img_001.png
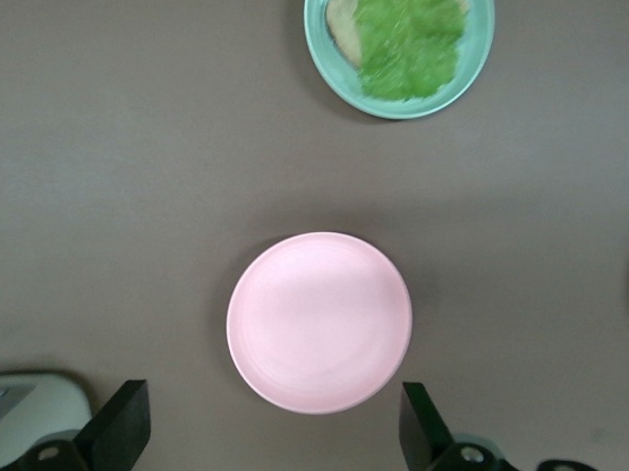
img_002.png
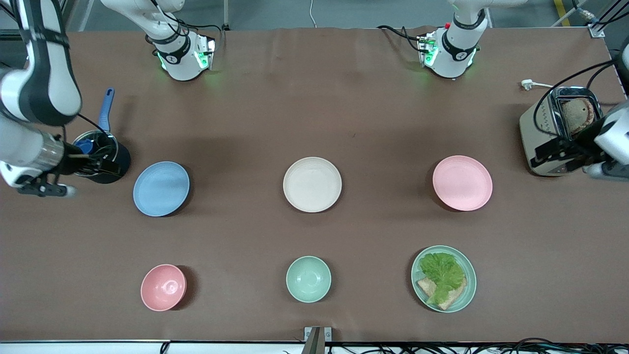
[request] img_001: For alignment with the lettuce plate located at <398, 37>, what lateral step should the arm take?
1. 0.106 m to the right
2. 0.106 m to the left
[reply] 1.
